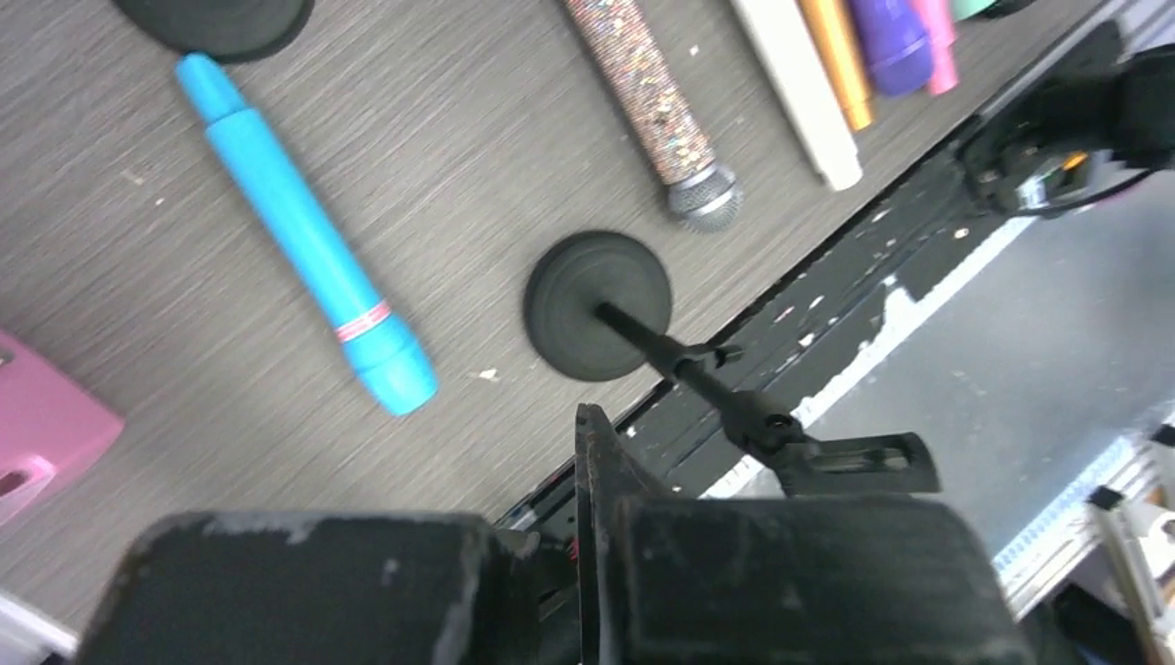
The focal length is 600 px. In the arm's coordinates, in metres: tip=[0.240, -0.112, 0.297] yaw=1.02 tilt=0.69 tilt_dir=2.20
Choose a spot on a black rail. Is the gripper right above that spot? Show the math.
Black rail: at (859, 236)
Going straight down, the gripper lands at: (456, 264)
Error right in the picture ≈ 0.342 m
Error up in the picture ≈ 0.011 m
Picture right, in the arm's axes = (cos(yaw), sin(yaw)) = (cos(1.02), sin(1.02)) = (0.523, 0.852)
Picture up, in the arm's axes = (-sin(yaw), cos(yaw)) = (-0.852, 0.523)
Move = error right × picture right + error up × picture up = 0.342 × (0.523, 0.852) + 0.011 × (-0.852, 0.523) = (0.169, 0.297) m
New position = tip + move = (0.240, -0.112) + (0.169, 0.297) = (0.409, 0.185) m
Length of the move = √(0.169² + 0.297²) = 0.342 m
Lined up (within 0.02 m)? 0.342 ≥ 0.02, so no
